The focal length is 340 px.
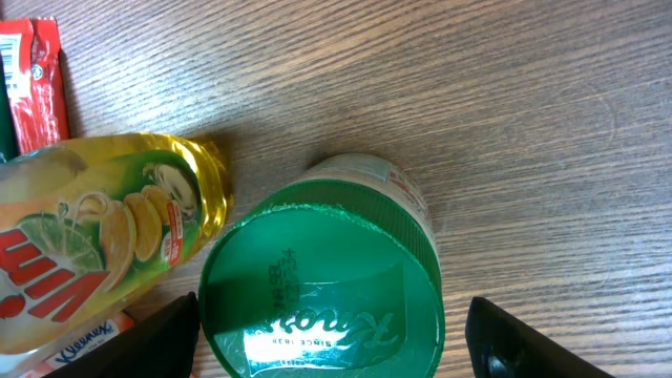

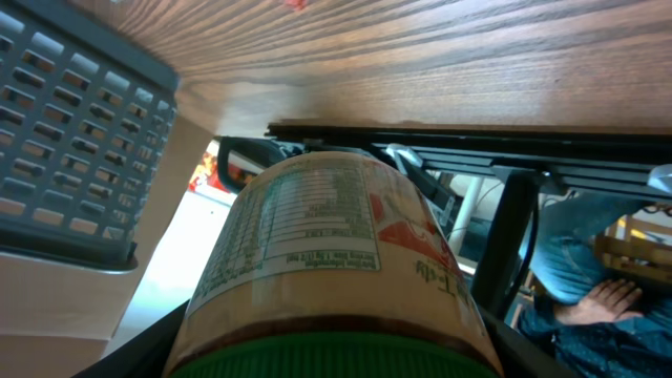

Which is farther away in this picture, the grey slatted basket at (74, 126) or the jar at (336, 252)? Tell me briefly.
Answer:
the grey slatted basket
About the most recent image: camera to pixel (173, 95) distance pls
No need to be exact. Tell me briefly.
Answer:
Close to 47 centimeters.
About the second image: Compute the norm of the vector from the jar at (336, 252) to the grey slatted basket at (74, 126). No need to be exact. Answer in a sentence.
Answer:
My estimate is 46 centimeters.
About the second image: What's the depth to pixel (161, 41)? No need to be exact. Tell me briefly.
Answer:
About 37 centimeters.
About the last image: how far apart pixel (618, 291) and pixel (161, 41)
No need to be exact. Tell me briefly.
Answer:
roughly 119 centimeters
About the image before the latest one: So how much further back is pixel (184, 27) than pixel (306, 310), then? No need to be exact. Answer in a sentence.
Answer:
That's about 8 centimeters.
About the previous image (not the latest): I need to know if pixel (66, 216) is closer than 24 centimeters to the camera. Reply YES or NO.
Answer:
YES
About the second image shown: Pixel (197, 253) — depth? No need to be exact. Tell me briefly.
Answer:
Maybe 255 centimeters.
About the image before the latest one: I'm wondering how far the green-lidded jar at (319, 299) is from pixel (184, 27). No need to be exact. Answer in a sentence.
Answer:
The distance is about 15 centimeters.
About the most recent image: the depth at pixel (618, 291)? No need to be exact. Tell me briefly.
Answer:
Maybe 91 centimeters.
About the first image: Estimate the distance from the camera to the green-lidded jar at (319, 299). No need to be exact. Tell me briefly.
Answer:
Somewhere near 8 centimeters.
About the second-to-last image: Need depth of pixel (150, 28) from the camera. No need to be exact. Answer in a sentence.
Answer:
I'd say 17 centimeters.
